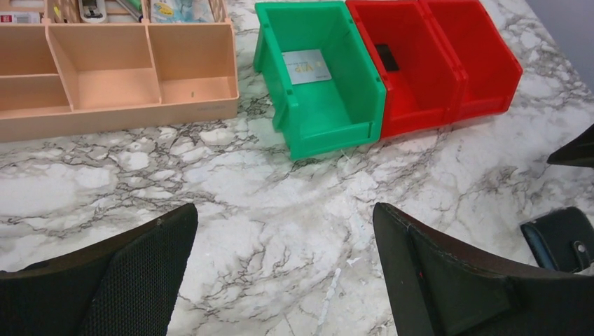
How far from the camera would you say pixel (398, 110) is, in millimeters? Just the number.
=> 447
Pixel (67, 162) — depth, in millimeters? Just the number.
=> 311
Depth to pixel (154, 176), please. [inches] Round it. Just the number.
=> 13
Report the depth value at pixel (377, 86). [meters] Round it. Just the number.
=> 0.35
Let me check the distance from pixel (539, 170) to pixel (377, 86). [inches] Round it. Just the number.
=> 13
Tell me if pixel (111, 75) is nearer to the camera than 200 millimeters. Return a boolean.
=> False
